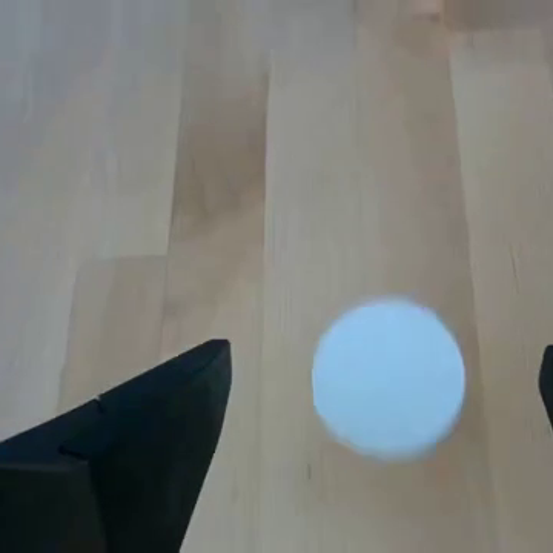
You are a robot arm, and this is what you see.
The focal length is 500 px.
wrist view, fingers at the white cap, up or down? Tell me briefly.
Down.
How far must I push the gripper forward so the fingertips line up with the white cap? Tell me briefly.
Roughly 2.9 cm ahead of the tips.
